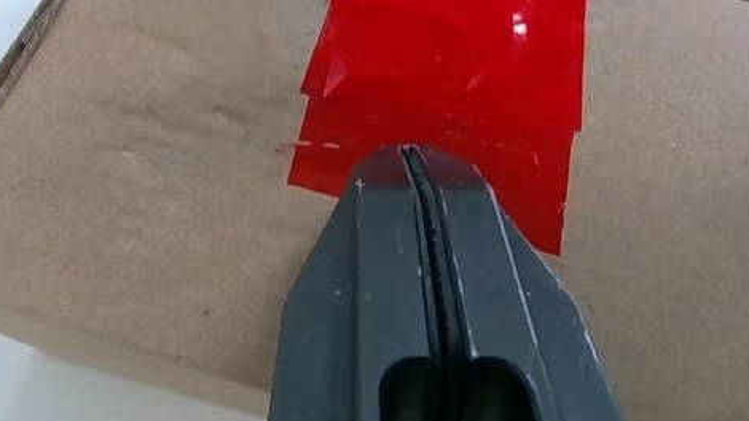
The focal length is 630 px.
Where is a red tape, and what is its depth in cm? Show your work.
Location: (453, 56)
Edge pixels: (311, 54), (581, 110)
Size in pixels = sqrt((581 - 311)**2 + (110 - 54)**2) = 276 px
Actual size ~ 4.9 cm
Distance = focal length * actual size / size in pixels = 630 * 4.9 / 276 = 11.2 cm
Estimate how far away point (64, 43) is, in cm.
11.7
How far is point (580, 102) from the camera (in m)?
0.110
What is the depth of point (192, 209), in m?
0.100
